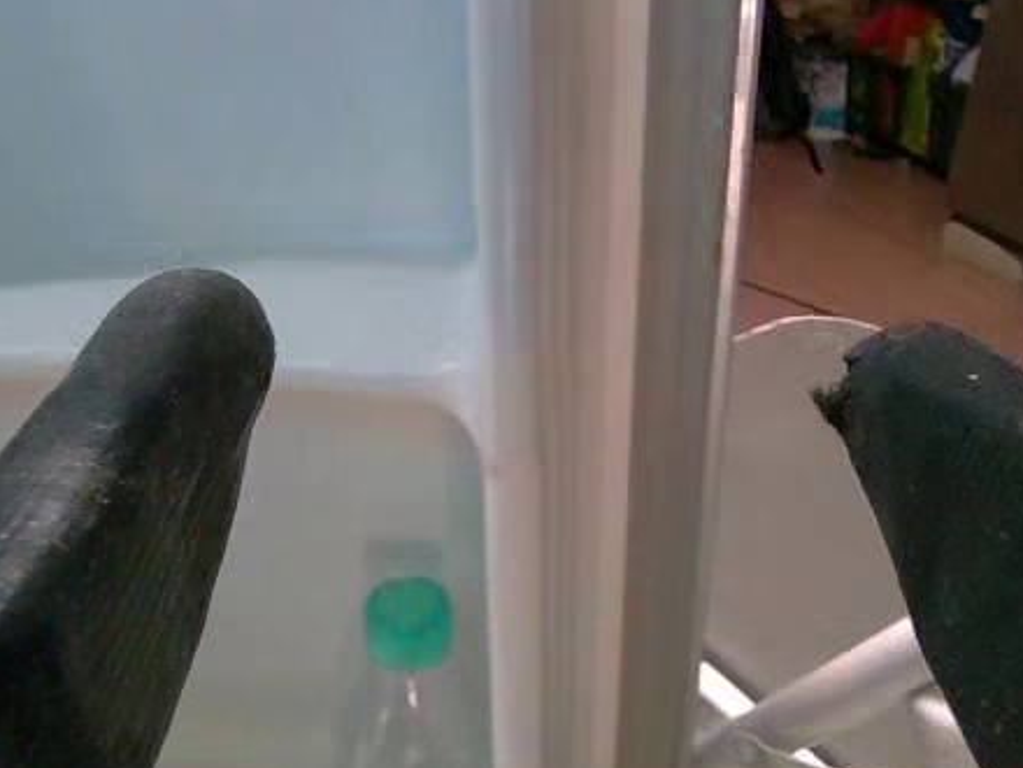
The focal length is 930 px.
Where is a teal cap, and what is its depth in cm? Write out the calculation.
Location: (410, 613)
Opposite edges: (408, 578), (408, 669)
Apparent size = 669 − 578 = 91 px
Actual size ≈ 3.0 cm
Distance = focal length × actual size ÷ apparent size = 930 × 3.0 ÷ 91 = 30.7 cm
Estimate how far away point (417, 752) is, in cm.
35.1
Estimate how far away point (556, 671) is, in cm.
26.5
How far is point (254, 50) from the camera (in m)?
0.260
